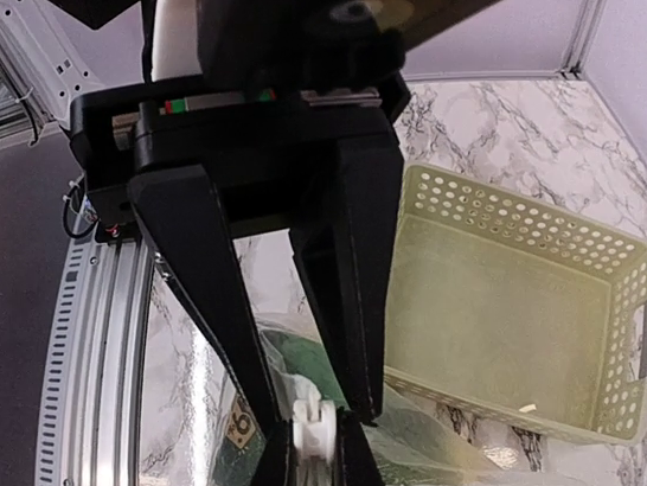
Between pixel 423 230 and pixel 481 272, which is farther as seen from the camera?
pixel 423 230

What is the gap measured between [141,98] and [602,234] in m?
0.425

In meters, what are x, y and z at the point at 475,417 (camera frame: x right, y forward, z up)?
(0.146, 0.348, -0.166)

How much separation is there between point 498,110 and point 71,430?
0.696 metres

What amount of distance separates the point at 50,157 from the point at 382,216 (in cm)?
68.5

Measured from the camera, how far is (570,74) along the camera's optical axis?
0.627 m

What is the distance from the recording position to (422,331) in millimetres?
395

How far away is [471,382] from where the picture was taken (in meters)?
0.364

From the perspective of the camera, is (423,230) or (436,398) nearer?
(436,398)

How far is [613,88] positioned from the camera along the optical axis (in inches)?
21.75

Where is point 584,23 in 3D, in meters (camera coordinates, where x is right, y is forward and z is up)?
(0.477, 0.558, 0.386)

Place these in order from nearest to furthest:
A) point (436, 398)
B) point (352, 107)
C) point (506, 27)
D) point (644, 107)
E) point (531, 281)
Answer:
point (352, 107)
point (436, 398)
point (531, 281)
point (644, 107)
point (506, 27)

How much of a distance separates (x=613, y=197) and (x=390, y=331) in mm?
367

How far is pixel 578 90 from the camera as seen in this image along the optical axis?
0.575 meters

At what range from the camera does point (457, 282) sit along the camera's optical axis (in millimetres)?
419

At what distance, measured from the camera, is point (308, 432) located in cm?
8.7

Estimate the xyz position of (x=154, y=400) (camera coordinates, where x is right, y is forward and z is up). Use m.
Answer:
(-0.171, 0.374, -0.163)

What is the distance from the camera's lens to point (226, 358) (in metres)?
0.097

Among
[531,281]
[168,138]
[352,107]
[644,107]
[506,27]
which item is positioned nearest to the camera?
[168,138]

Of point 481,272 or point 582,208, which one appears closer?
point 481,272

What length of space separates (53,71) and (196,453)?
0.408m

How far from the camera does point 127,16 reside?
1.651ft

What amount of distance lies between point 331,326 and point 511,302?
0.335 m
